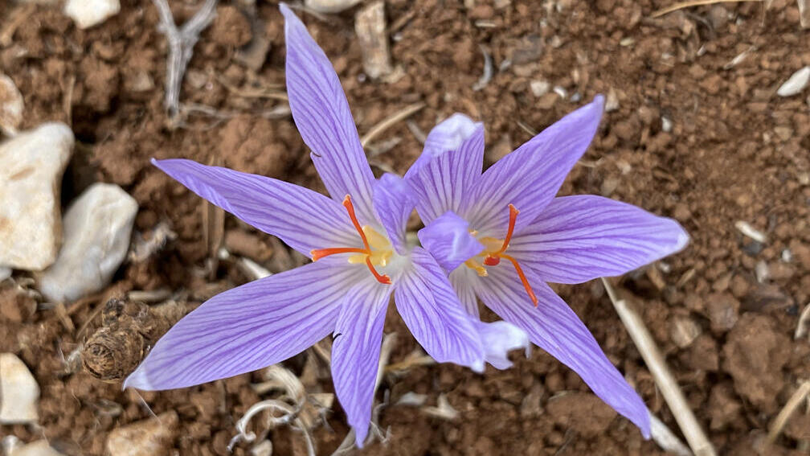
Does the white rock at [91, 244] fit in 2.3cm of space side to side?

Yep.

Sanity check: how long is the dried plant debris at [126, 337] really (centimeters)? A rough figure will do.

close to 2cm

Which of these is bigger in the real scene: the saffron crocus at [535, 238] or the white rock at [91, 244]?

It'd be the saffron crocus.

